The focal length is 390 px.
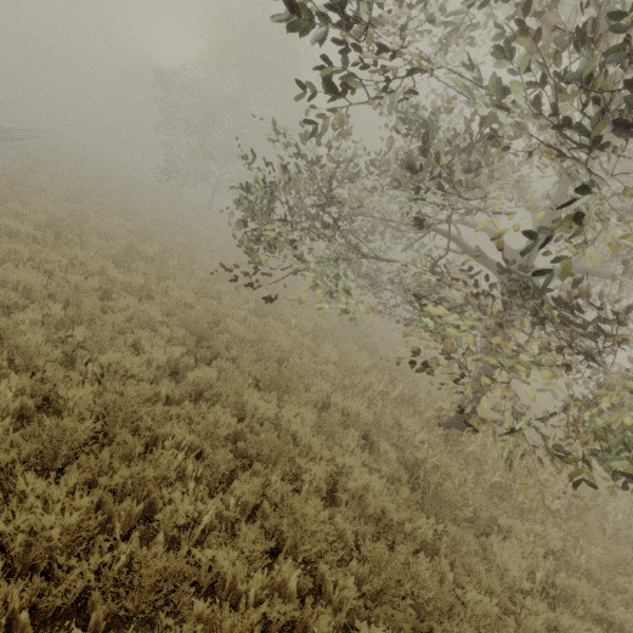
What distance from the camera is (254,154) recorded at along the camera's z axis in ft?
24.7

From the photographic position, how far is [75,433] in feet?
15.7

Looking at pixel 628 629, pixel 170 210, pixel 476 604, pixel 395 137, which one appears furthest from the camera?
pixel 395 137

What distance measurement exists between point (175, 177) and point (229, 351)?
83.4 ft

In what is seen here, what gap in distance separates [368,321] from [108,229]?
11.3 meters

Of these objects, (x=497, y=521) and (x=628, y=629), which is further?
(x=497, y=521)

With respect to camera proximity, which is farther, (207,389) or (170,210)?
(170,210)

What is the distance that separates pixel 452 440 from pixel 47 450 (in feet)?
23.8

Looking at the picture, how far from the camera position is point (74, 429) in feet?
15.2

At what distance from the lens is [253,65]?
27778mm

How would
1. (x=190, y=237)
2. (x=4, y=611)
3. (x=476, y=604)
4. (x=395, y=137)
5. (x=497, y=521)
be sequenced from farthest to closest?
(x=395, y=137), (x=190, y=237), (x=497, y=521), (x=476, y=604), (x=4, y=611)

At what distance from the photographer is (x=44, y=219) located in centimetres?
1159

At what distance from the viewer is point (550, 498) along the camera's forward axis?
7.92m

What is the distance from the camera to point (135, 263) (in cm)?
1137

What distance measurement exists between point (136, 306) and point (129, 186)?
23.7 metres

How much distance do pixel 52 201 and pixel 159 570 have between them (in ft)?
54.6

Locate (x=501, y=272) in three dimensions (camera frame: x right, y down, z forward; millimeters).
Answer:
(2797, -690, 6022)

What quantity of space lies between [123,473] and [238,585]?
162cm

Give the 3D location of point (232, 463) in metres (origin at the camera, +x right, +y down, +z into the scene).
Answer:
(-1.14, 1.96, 5.35)

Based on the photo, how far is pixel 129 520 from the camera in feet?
13.7

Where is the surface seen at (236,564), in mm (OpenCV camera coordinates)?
(-796, 2406, 3960)

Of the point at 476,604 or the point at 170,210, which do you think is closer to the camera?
the point at 476,604

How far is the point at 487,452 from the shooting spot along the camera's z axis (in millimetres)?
9393
